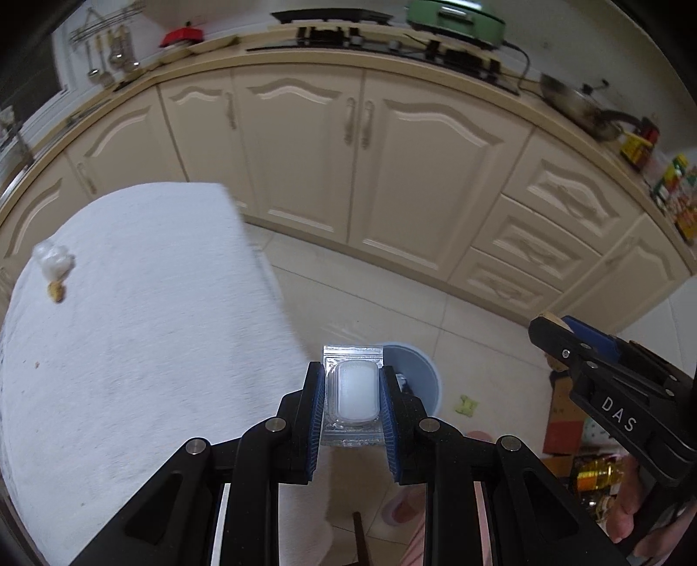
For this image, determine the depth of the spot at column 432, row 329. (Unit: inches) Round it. 38 in
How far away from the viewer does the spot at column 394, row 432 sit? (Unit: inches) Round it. 3 in
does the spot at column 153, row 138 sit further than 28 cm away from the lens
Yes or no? yes
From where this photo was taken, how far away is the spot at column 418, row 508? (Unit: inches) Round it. 26 in
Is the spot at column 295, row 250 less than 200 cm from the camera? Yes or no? yes
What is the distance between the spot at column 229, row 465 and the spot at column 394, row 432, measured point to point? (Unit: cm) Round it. 5 cm
